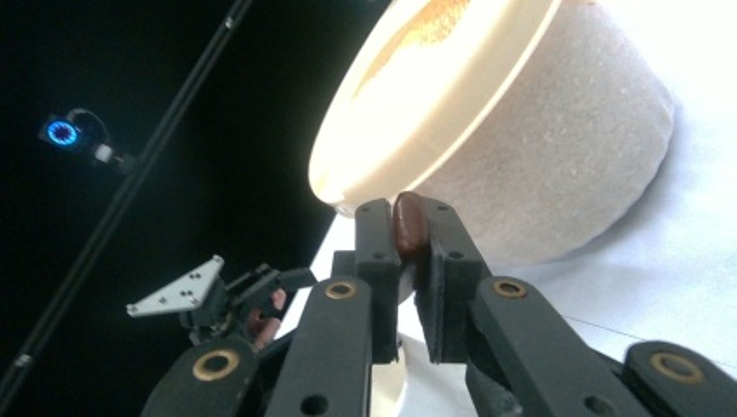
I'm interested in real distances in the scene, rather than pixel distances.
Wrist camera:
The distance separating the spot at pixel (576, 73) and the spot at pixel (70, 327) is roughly 50.1 in.
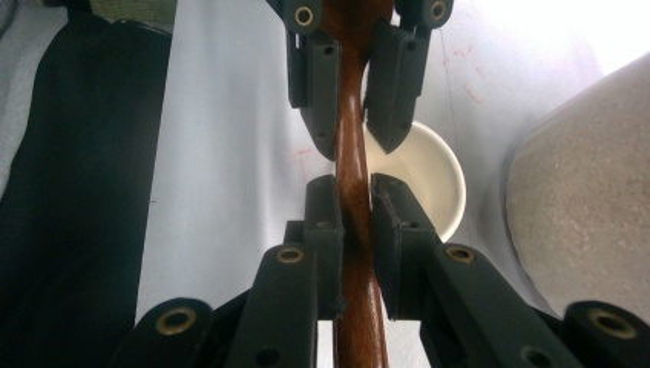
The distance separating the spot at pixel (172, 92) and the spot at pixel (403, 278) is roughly 7.5 in.
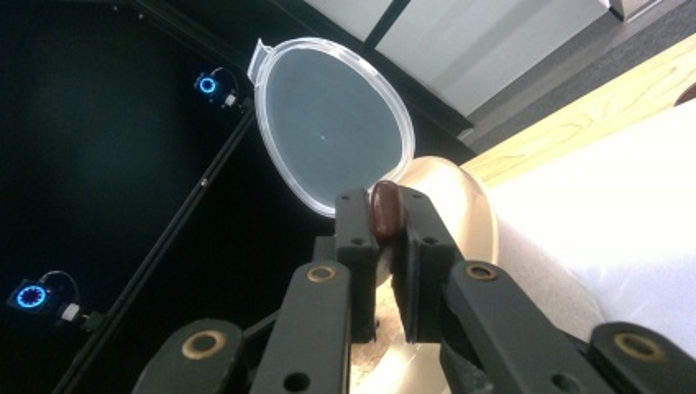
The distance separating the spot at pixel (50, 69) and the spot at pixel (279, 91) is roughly 50.3 in.
